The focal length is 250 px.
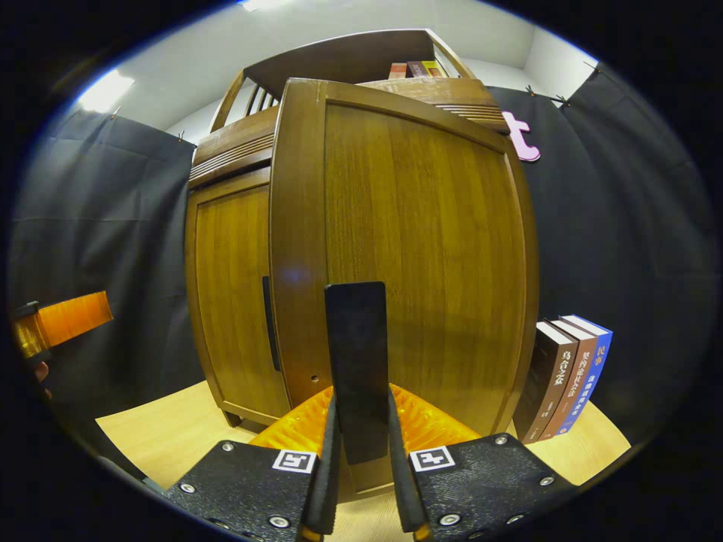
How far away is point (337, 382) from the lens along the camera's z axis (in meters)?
0.116

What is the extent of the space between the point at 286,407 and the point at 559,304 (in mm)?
889

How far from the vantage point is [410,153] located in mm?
192

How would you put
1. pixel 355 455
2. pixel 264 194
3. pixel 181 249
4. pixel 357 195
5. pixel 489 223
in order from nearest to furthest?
pixel 355 455 → pixel 357 195 → pixel 489 223 → pixel 264 194 → pixel 181 249

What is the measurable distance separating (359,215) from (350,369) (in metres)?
0.122

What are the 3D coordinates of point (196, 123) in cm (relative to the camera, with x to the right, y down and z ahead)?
(-116.2, -121.5, 107.9)

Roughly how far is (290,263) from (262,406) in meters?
0.395

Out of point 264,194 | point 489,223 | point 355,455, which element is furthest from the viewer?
point 264,194

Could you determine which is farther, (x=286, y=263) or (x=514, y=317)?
(x=514, y=317)

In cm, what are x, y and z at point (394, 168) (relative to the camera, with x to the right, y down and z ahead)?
(2.8, -9.9, 18.6)

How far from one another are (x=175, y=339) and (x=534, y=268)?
1.443 metres

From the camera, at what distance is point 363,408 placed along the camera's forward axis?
11.6 cm

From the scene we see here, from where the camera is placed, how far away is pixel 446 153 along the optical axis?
20.4 centimetres

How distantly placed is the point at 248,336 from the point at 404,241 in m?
0.313

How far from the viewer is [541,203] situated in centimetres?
64.4

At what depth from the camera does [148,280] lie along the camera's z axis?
2.898 feet

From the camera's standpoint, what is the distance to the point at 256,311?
0.348 m

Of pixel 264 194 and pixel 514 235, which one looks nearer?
pixel 514 235

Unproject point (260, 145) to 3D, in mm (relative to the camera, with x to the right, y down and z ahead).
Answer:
(-167, -241, 328)

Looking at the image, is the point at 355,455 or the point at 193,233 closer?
the point at 355,455

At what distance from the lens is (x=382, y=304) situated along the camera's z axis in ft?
0.400

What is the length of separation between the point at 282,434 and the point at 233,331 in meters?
0.337

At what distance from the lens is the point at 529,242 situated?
0.240m
